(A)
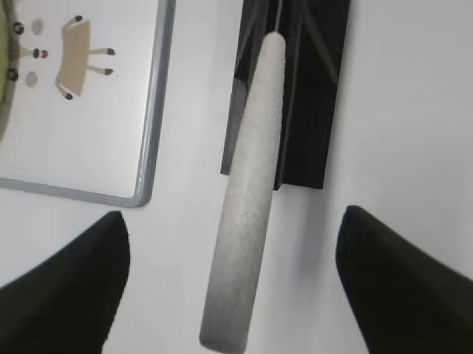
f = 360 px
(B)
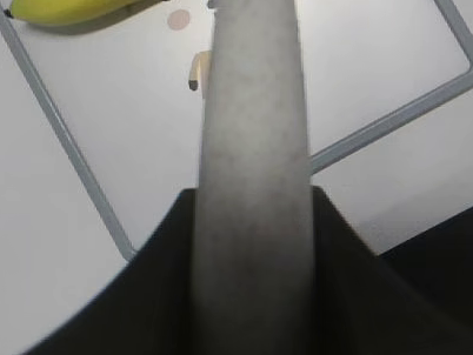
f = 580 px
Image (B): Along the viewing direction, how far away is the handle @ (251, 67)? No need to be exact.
9 cm
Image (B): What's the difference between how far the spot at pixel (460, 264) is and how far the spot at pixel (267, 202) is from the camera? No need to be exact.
21 cm
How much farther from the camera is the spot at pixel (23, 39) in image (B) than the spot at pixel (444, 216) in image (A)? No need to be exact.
7 cm
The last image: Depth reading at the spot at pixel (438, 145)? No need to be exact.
30 cm
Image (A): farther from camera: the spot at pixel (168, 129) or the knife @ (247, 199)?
the spot at pixel (168, 129)
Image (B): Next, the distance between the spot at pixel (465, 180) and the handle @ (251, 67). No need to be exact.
24 cm
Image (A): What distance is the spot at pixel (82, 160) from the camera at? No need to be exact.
29 cm
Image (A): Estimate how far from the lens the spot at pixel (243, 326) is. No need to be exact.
14 cm
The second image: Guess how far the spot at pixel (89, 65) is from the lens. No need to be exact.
32 cm
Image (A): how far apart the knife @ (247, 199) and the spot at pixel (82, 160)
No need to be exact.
20 cm
